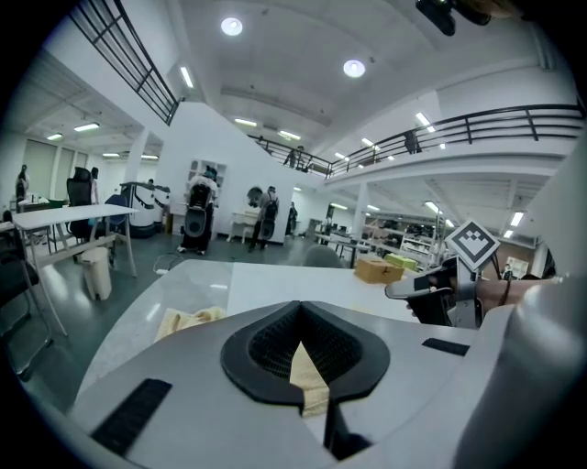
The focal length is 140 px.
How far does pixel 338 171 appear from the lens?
570.4 cm

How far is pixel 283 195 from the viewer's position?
397.2cm

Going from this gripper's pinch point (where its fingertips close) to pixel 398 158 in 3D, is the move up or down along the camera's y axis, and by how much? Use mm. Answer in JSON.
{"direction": "up", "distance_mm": 1748}

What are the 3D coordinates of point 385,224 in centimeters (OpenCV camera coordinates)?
(213.5, -20.0, 305.3)

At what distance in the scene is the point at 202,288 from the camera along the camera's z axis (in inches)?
13.00

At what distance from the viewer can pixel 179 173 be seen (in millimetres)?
2750

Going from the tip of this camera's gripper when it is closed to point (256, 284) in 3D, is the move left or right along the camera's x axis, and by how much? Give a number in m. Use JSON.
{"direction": "left", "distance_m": 0.145}

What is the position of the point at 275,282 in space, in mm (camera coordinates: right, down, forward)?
(-79, 177, 475)

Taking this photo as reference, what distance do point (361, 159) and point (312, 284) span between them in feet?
16.31

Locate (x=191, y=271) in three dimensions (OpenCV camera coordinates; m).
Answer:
(-0.354, 0.128, 0.386)

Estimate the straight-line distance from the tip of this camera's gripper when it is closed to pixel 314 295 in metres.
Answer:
0.37

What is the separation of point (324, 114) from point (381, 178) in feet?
16.04

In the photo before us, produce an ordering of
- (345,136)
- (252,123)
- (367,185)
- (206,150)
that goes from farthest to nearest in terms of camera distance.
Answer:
(252,123), (345,136), (367,185), (206,150)

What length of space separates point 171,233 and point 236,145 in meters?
2.77

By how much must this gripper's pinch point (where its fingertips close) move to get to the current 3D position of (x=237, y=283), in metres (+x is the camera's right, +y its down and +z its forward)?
(-0.201, 0.107, 0.296)

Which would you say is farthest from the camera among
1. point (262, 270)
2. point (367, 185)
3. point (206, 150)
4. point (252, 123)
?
point (252, 123)

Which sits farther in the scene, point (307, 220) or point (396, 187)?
point (307, 220)

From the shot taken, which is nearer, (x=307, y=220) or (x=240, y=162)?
(x=240, y=162)

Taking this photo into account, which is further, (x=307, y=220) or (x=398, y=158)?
(x=307, y=220)

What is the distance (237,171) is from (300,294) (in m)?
3.79

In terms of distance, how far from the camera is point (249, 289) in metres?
0.40

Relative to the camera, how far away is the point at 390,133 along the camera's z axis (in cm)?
430.1

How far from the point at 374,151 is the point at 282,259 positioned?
13.715 feet

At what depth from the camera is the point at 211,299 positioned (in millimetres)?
303

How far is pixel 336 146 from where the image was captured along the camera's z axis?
6.74m

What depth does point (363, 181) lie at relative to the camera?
3715 millimetres

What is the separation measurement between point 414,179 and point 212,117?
209.24 inches
